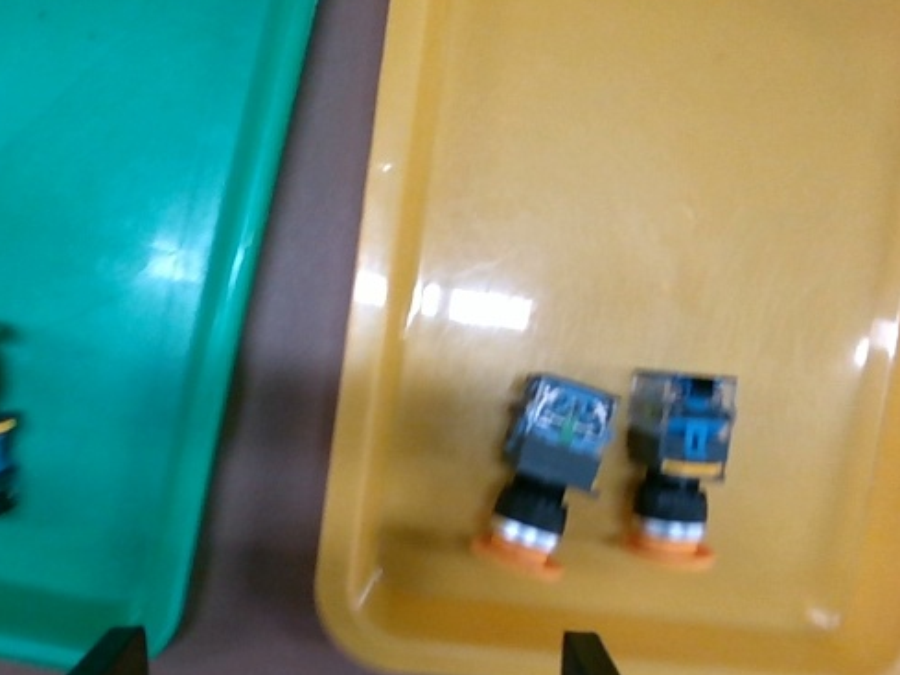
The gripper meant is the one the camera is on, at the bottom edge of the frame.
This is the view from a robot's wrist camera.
Question: Can you tell me the distance from the gripper's fingers to the green tray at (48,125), in cm?
Answer: 24.2 cm

